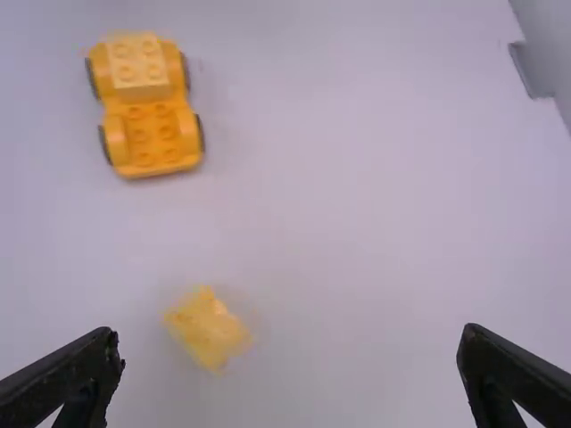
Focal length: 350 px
Question: Need the left-right offset of the yellow car wrt the fingertips. Measure in cm. Round it. Format: JSON Positive means left.
Answer: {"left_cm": 9}

Question: Does the end effector have to travel left to line up with the dark-rimmed wheel at pixel [87, 61]? Format: JSON
Answer: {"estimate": true}

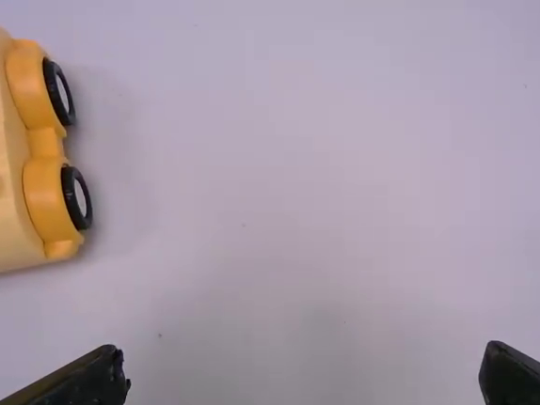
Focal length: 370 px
Question: Need the left-right offset of the dark-rimmed wheel at pixel [57, 86] wrt the fingertips. Measure in cm. Round it. Format: JSON Use signs: + is left.
Answer: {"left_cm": 10}

Question: Does the end effector have to travel left to line up with the yellow car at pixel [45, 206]? Format: JSON
Answer: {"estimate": true}

